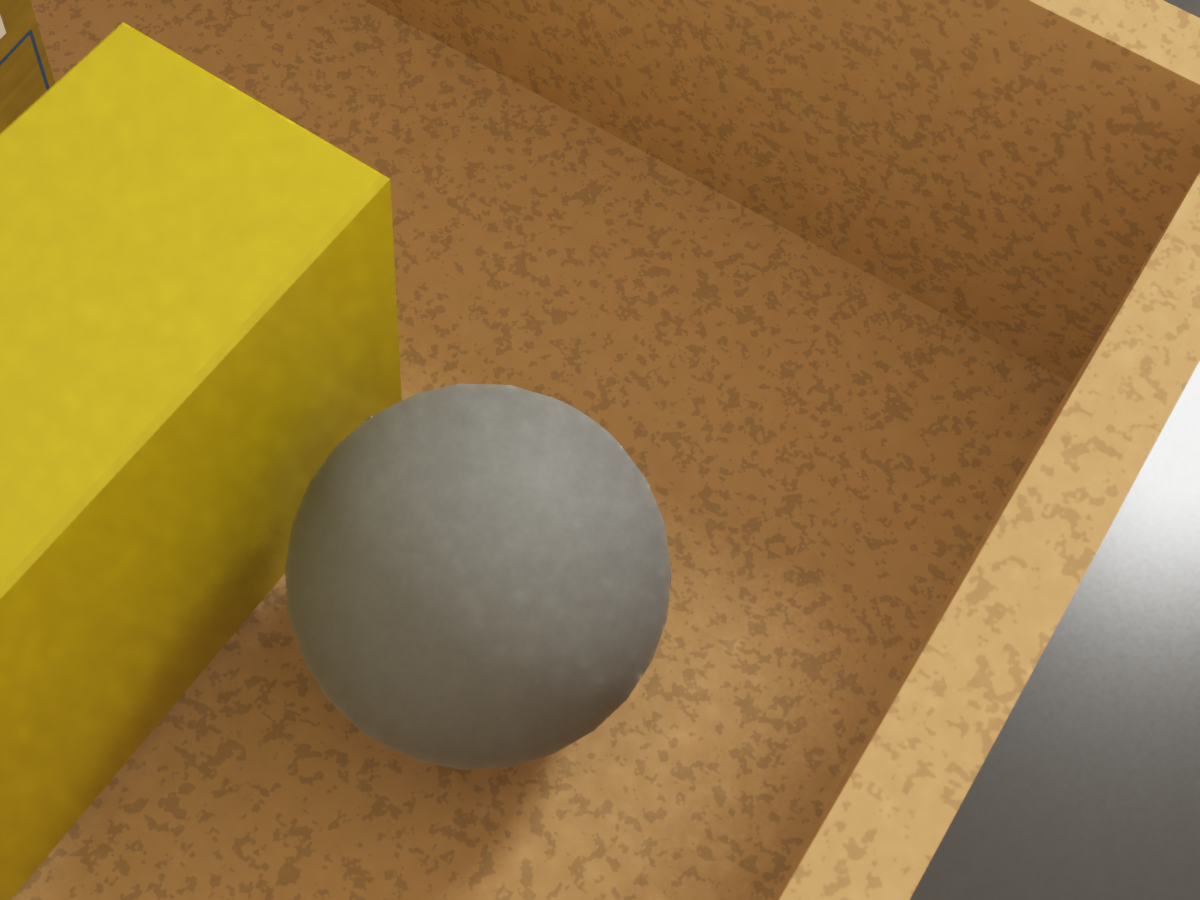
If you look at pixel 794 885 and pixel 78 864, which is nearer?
pixel 794 885

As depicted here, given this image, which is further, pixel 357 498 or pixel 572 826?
pixel 572 826

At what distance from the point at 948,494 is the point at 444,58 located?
12.1 cm

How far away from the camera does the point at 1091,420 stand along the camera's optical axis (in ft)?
0.675

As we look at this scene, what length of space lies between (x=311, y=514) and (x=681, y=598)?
0.067 m

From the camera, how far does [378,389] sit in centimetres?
25.9

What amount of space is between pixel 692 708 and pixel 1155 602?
0.260 feet

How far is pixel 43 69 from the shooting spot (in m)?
0.260

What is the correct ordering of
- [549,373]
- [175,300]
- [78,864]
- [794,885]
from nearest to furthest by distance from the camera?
[794,885]
[175,300]
[78,864]
[549,373]

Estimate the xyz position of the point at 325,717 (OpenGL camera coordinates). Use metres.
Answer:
(-0.040, -0.039, -0.256)

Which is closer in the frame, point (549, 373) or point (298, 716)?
point (298, 716)

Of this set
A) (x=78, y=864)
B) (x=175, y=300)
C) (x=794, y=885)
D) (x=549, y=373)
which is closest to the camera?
(x=794, y=885)

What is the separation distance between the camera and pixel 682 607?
269 millimetres

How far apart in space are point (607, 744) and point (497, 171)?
0.107 m

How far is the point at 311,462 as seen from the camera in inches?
9.88

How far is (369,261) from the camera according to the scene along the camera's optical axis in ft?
0.756

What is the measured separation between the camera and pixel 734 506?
278mm

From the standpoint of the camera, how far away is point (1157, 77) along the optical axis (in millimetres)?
235

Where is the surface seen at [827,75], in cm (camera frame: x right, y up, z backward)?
(3.5, 5.8, -27.1)

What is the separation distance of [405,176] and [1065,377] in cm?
11.9

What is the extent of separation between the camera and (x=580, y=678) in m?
0.222

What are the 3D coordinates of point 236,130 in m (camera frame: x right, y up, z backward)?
(-0.047, 0.041, -0.223)

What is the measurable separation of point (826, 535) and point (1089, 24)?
88 millimetres
